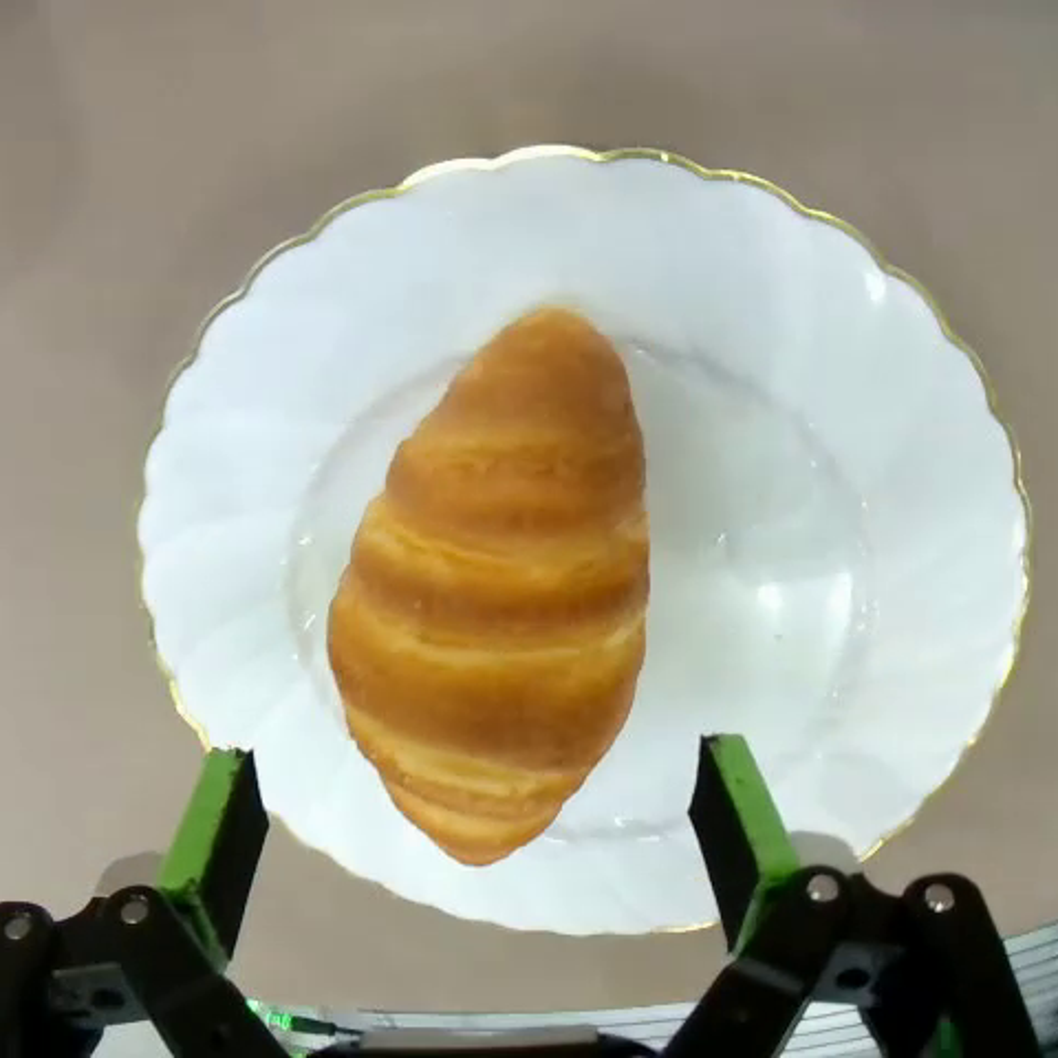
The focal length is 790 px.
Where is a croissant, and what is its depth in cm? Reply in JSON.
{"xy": [486, 633], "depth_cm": 14.8}
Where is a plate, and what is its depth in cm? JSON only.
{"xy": [838, 501], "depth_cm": 15.4}
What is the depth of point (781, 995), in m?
0.075
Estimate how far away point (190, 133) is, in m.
0.154
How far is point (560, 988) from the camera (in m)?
0.280
